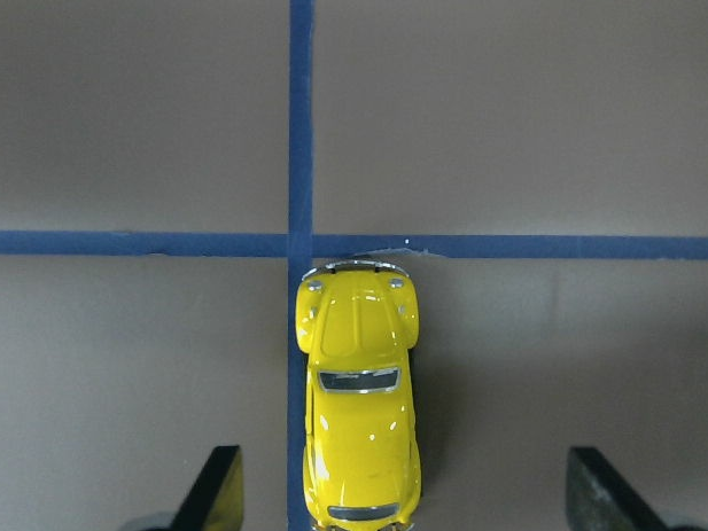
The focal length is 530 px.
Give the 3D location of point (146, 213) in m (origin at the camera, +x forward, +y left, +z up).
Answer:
(0.221, 0.086, 0.021)

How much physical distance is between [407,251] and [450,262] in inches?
0.72

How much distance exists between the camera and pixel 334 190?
0.724 ft

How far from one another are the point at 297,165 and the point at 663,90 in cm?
15.5

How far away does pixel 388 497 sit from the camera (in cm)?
18.7

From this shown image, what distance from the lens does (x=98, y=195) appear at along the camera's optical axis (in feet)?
0.723

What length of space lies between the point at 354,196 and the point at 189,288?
78 millimetres

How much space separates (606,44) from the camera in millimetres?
218

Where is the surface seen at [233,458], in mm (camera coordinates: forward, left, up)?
(137, 31, -50)

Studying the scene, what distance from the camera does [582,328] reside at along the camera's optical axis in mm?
225

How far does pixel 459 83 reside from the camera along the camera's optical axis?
0.219 m

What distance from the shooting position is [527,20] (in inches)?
8.56

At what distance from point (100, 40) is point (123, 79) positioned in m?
0.018

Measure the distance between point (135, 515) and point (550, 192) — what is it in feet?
0.733

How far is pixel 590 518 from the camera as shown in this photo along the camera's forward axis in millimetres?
130

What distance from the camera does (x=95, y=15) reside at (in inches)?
8.49

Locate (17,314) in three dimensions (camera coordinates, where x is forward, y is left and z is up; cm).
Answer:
(22.3, 14.0, -2.1)

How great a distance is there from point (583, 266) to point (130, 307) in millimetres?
191
